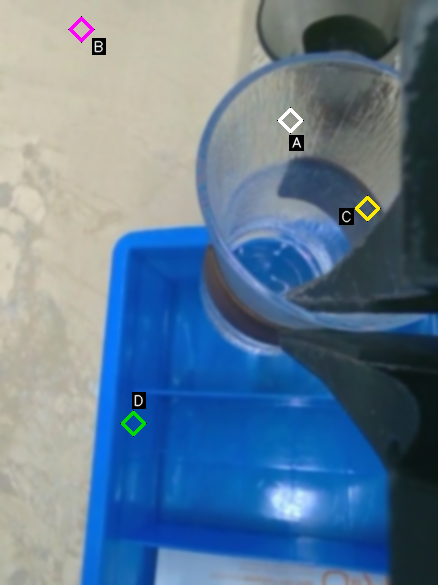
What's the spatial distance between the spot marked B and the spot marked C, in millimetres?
396
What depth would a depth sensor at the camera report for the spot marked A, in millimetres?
160
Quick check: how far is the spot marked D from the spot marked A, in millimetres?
203
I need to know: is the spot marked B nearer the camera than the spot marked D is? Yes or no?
no
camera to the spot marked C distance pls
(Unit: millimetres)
178
